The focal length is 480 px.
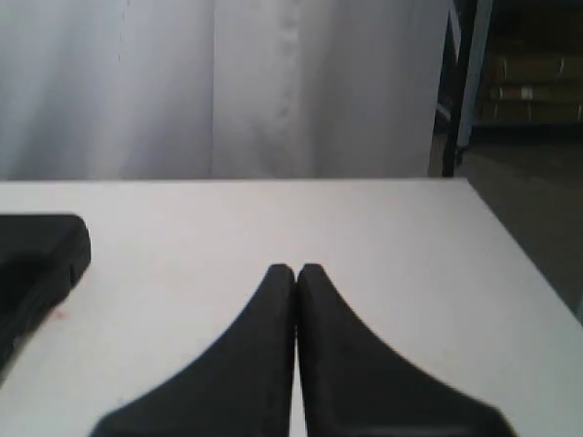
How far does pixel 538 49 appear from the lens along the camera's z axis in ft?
8.424

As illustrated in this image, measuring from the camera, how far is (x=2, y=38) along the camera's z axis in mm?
741

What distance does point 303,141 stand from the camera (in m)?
0.840

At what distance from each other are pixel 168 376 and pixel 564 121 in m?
2.792

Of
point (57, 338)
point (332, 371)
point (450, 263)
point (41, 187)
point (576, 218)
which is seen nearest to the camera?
point (332, 371)

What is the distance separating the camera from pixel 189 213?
620 mm

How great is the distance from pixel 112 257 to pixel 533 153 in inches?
99.12

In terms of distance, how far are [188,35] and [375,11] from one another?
1.008 feet

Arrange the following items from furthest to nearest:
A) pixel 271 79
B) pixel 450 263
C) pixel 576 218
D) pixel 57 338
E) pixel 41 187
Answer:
pixel 576 218, pixel 271 79, pixel 41 187, pixel 450 263, pixel 57 338

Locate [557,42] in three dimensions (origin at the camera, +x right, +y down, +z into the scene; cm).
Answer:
(141.1, -93.6, 254.0)

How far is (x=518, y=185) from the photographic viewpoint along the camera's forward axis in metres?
2.202

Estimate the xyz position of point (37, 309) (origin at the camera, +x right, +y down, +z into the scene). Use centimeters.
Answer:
(-21.7, 7.8, 41.8)

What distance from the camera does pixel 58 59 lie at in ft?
2.505

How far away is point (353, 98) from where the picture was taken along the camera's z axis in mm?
836

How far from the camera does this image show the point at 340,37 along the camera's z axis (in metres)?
0.785

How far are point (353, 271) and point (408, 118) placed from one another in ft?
1.521

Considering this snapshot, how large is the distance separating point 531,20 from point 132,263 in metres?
2.827

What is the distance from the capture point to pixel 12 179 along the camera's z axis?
83.8cm

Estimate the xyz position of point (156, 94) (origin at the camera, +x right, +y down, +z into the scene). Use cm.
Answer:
(-22.6, -20.9, 79.7)

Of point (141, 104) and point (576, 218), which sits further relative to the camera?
point (576, 218)

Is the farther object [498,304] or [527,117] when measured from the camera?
[527,117]

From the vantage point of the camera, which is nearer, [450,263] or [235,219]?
[450,263]

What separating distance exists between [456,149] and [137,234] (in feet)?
2.295
